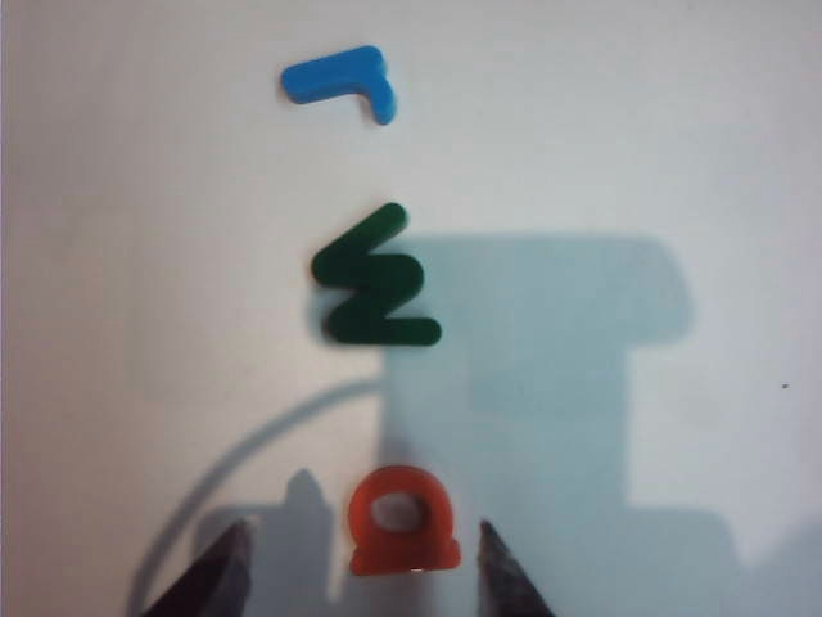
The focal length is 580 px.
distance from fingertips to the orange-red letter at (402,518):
34 millimeters.
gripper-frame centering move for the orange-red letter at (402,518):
Right by 5 millimeters, down by 24 millimeters.
